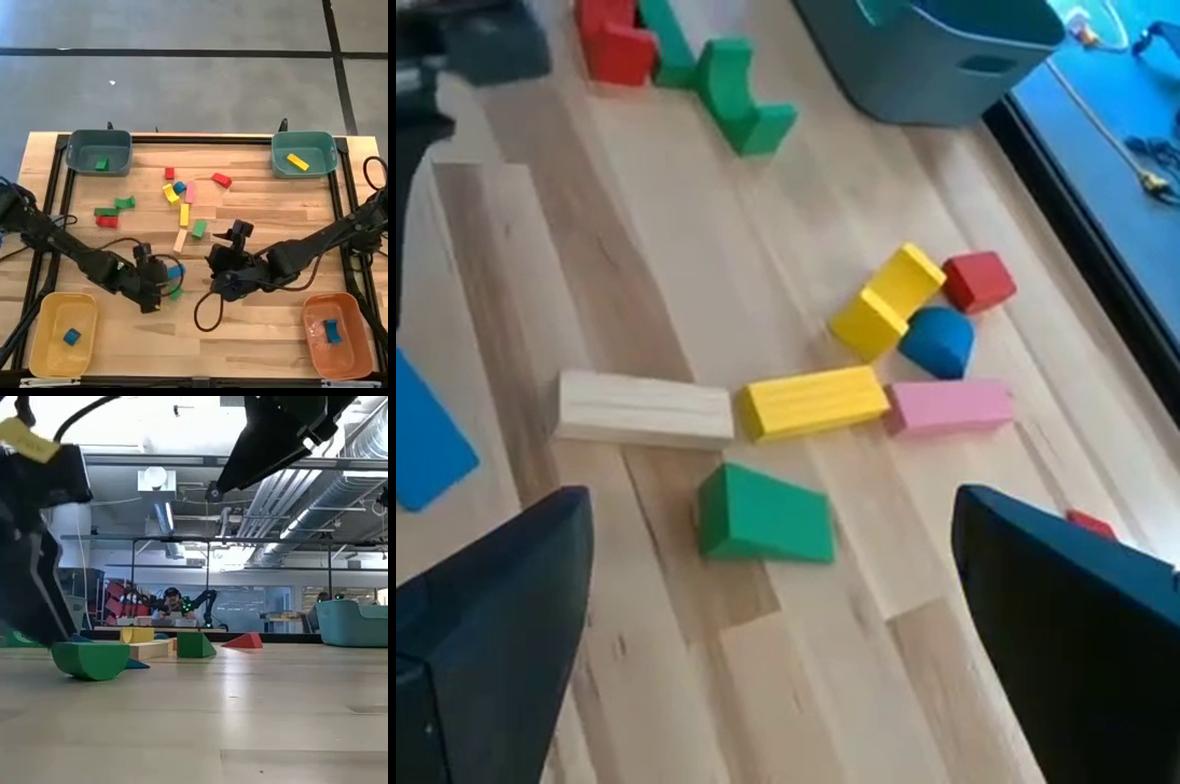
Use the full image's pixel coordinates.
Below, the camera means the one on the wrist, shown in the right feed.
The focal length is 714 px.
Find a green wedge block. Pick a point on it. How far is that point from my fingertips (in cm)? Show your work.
Where the fingertips would meet: at (784, 515), depth ≈ 10.9 cm
Green wedge block: at (765, 516), depth ≈ 27.5 cm
Forward = object depth − fingertip depth = 27.5 − 10.9 = 16.6 cm
Right of the fingertips ≈ 0.9 cm
Down from the fingertips ≈ 2.9 cm
Straight-line distance = √(forward² + right² + down²) = √(16.6² + 0.9² + 2.9²) = 16.9 cm
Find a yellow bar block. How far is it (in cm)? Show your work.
Position in the image: (815, 401)
Edges: (806, 375), (816, 431)
Size in the image = √((816 − 806)² + (431 − 375)²) = 57 px
Physical size ≈ 2.6 cm
Depth = focal length × physical size ÷ size in the image = 714 × 2.6 ÷ 57 = 32.6 cm
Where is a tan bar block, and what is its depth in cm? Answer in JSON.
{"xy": [642, 408], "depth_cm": 28.2}
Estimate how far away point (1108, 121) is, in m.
2.634
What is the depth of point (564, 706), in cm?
23.4
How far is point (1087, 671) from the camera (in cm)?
7.5
